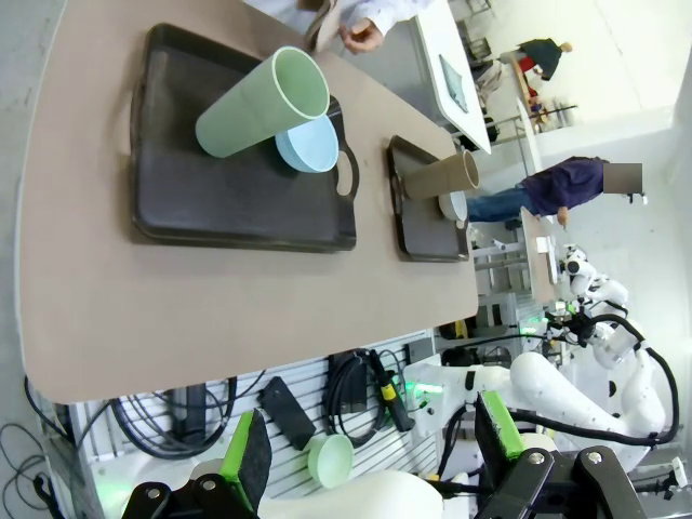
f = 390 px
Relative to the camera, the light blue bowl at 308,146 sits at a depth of 543 mm.
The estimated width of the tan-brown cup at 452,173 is 75 mm.
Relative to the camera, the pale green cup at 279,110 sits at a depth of 372 mm.
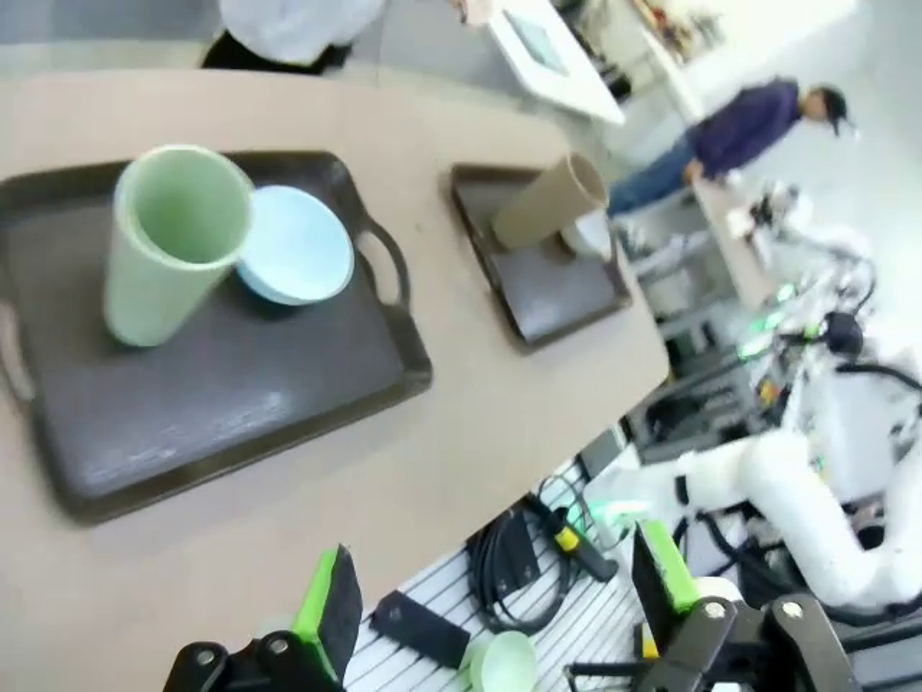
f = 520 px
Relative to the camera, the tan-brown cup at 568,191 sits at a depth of 651 mm.
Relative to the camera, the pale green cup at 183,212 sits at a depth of 320 mm.
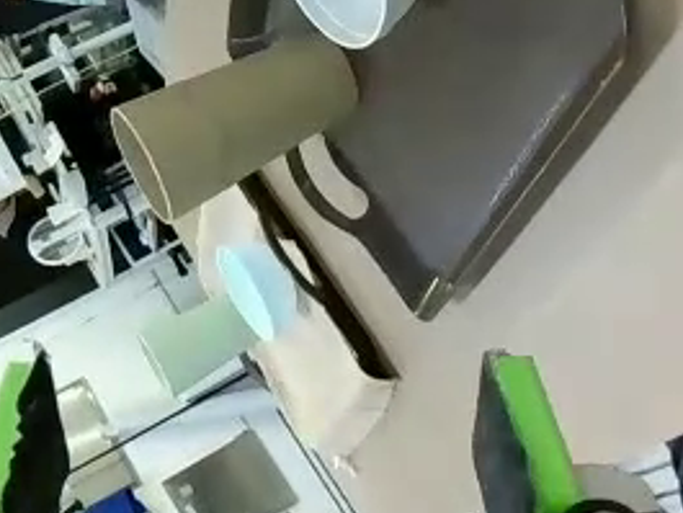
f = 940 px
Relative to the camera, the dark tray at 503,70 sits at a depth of 496 mm.
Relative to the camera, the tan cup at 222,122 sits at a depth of 605 mm.
